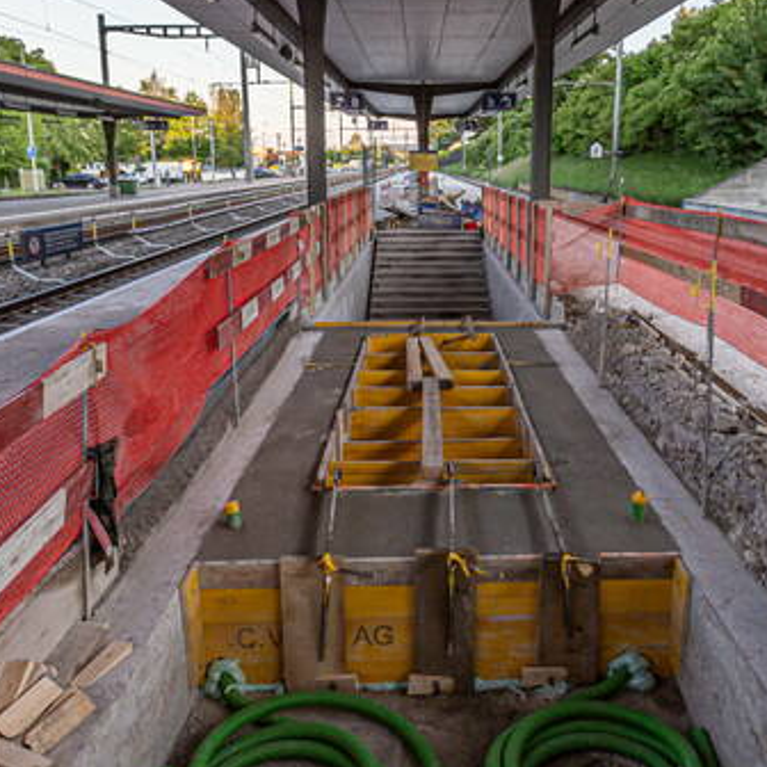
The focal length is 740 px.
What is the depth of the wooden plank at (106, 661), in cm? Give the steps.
Endpoints: (74, 686), (130, 640)
Actual span ~ 32.0 cm
Span in pixels = sqrt((130 - 74)**2 + (686 - 640)**2) = 72 px
Distance from the camera = focal length * actual span / span in pixels = 740 * 32.0 / 72 = 328.9 cm
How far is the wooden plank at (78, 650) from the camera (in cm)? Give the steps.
Endpoints: (55, 670), (103, 623)
Actual span ~ 30.7 cm
Span in pixels = sqrt((103 - 55)**2 + (670 - 623)**2) = 67 px
Distance from the camera = focal length * actual span / span in pixels = 740 * 30.7 / 67 = 339.1 cm
